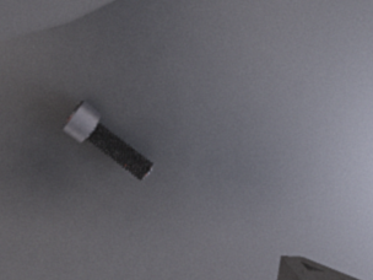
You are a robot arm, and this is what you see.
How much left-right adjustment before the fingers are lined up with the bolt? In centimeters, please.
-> 0.7cm left.
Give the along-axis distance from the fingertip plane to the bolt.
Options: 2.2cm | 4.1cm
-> 2.2cm
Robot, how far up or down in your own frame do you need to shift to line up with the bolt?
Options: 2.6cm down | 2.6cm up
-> 2.6cm up
